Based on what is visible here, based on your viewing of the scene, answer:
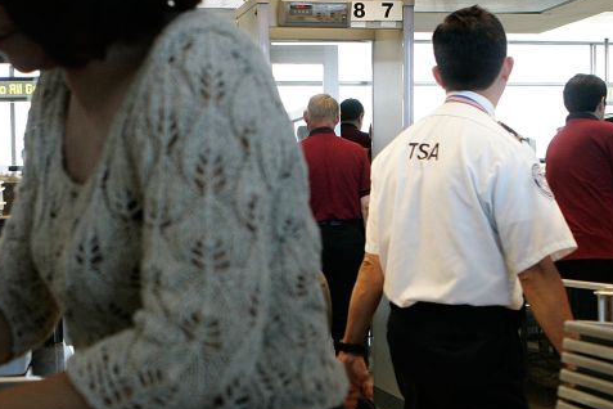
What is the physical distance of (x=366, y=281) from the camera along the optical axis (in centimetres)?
287

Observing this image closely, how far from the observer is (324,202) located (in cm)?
593

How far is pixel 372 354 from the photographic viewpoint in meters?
6.17

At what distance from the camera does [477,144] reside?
252 cm

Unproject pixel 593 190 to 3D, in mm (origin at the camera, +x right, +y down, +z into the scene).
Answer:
(1168, -51, 4880)

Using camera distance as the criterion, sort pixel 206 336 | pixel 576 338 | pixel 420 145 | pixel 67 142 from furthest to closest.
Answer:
pixel 420 145 → pixel 576 338 → pixel 67 142 → pixel 206 336

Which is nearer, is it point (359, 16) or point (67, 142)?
point (67, 142)

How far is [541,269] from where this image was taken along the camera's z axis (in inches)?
96.7

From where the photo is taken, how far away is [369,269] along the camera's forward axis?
2.87 metres

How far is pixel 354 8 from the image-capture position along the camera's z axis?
6.61 meters

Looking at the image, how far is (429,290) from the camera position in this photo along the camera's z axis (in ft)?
8.17

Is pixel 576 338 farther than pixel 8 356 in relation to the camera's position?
Yes

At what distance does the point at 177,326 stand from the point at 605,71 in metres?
15.5

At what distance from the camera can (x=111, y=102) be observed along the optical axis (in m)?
0.95

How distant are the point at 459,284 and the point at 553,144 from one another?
8.75 feet

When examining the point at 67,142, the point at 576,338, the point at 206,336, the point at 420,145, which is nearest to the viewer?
the point at 206,336

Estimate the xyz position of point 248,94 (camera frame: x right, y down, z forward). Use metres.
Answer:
(-0.04, -0.08, 0.82)

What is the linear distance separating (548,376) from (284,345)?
11.3 ft

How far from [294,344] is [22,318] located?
360mm

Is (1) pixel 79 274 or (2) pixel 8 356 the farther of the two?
(2) pixel 8 356

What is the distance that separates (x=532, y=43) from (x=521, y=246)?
13148 millimetres

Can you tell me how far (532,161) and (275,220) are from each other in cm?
176

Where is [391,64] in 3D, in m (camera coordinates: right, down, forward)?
(0.48, -0.80, 6.87)
